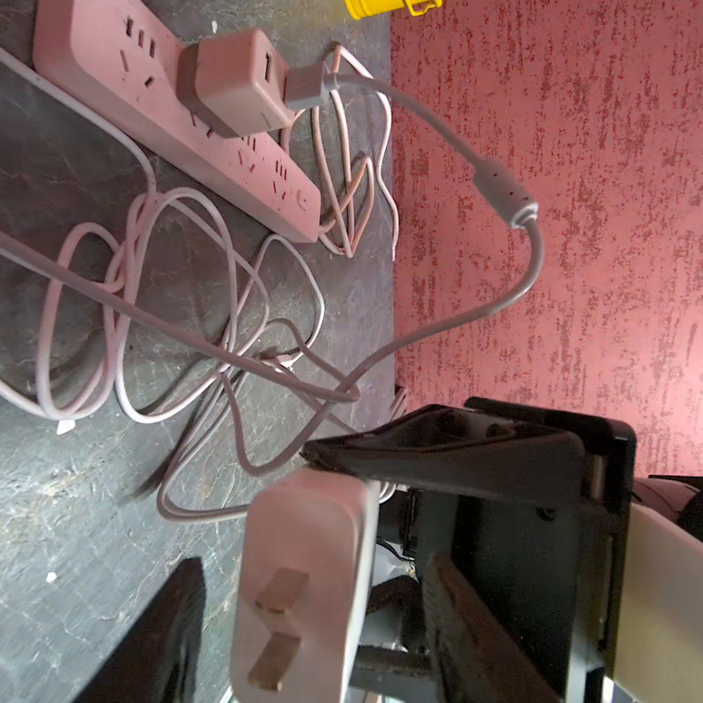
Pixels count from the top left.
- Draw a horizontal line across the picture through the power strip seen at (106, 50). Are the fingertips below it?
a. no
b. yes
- b. yes
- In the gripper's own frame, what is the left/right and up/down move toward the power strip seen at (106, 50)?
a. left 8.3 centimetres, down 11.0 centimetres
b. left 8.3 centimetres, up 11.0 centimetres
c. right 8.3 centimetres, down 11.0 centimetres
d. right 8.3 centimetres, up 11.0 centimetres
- b. left 8.3 centimetres, up 11.0 centimetres
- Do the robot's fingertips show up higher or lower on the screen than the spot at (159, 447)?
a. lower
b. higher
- a. lower
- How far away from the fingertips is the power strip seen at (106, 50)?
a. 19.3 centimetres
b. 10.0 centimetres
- a. 19.3 centimetres
